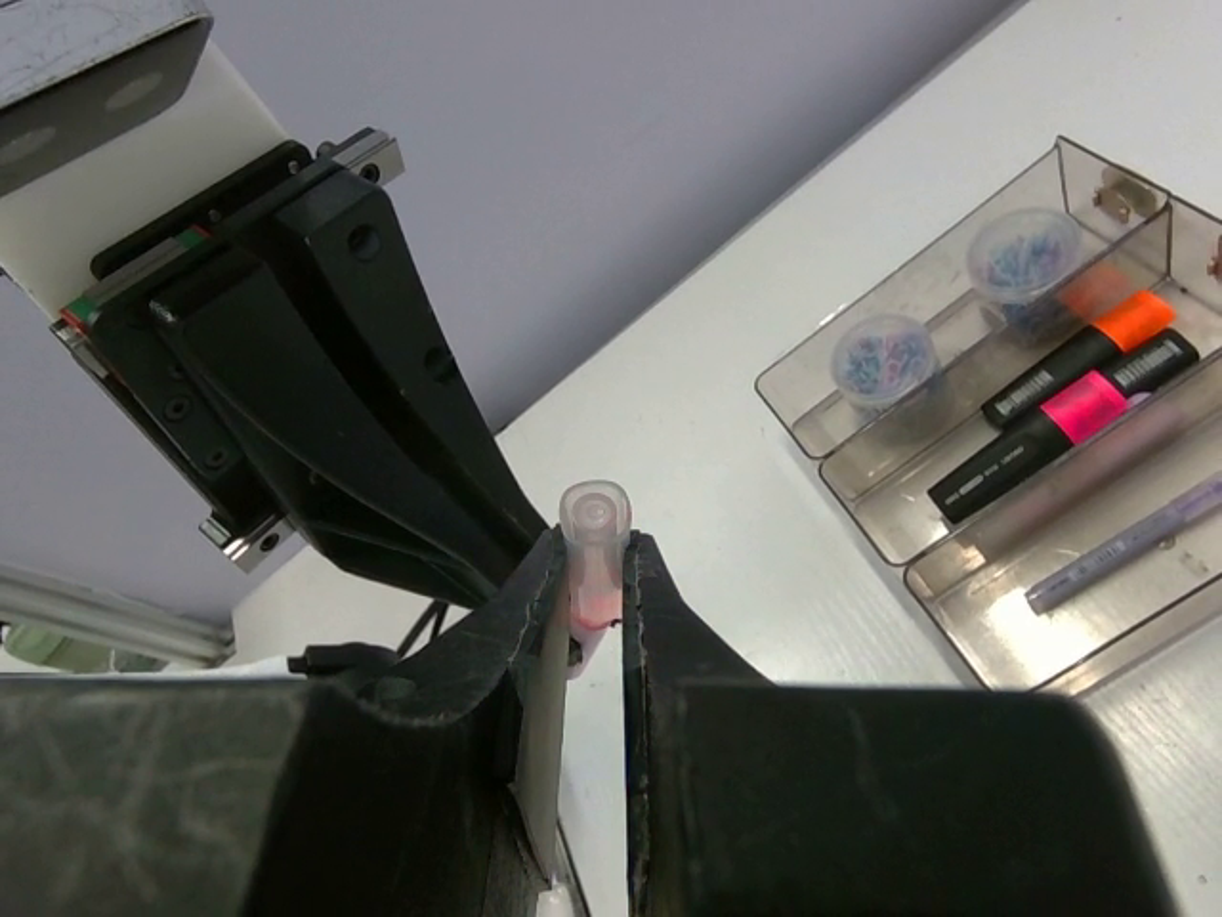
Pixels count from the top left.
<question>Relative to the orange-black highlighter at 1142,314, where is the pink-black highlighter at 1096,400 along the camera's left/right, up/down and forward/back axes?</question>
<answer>left by 3.9 cm, then down by 4.8 cm, then back by 2.1 cm</answer>
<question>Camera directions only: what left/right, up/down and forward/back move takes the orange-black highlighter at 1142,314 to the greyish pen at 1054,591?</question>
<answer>left by 6.4 cm, then down by 14.6 cm, then back by 2.8 cm</answer>
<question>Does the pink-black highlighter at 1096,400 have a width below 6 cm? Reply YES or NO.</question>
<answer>YES</answer>
